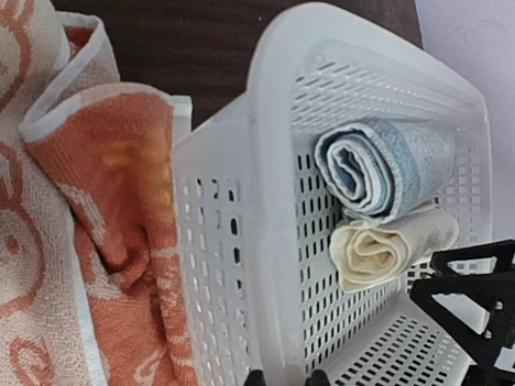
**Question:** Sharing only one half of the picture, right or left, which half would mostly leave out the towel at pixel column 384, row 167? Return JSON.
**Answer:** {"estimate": "left"}

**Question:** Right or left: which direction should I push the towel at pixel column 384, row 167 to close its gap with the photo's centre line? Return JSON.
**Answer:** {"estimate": "left"}

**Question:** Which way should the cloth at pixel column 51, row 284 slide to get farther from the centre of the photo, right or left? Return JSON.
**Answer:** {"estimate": "left"}

